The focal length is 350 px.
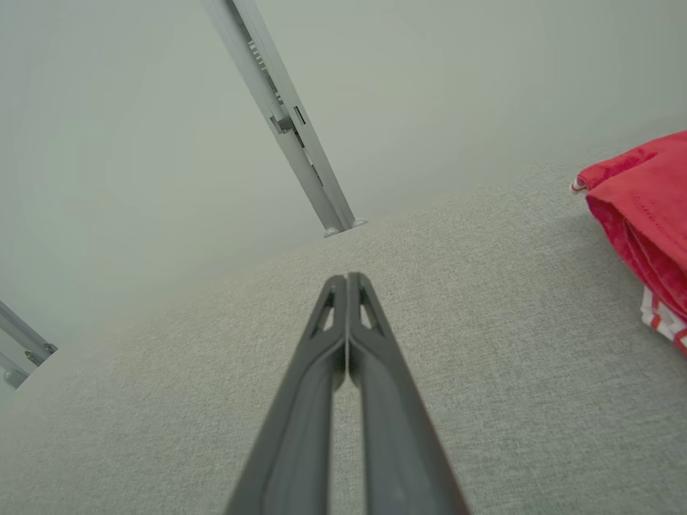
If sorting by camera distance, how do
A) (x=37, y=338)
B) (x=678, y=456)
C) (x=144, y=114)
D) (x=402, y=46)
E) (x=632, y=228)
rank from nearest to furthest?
(x=678, y=456), (x=632, y=228), (x=402, y=46), (x=144, y=114), (x=37, y=338)

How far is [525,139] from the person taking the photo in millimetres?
673

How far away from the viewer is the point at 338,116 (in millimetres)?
670

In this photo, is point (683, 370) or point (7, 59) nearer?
point (683, 370)

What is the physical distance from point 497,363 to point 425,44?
57.7 cm

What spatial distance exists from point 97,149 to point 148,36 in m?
0.27

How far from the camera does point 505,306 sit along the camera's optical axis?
0.806 ft

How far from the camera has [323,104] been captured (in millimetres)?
660

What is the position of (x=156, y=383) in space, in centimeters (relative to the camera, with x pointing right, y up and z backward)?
(-18.7, -12.7, -34.6)

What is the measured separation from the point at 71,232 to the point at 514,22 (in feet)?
3.47

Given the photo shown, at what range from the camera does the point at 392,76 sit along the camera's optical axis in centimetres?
62.7

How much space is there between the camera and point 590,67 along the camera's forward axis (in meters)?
0.60

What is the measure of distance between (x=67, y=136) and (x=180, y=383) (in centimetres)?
70.2

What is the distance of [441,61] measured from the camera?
2.000 ft

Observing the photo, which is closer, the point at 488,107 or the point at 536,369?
the point at 536,369

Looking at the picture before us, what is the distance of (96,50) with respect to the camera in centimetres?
63.6

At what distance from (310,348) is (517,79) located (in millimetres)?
707

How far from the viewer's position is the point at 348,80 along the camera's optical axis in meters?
0.64

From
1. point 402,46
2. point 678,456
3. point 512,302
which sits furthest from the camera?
point 402,46

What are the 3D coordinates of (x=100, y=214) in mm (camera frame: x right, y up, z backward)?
(-584, 103, -824)

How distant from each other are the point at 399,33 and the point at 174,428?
649 mm

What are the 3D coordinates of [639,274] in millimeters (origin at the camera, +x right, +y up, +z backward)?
(171, -10, -202)

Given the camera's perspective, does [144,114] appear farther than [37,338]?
No
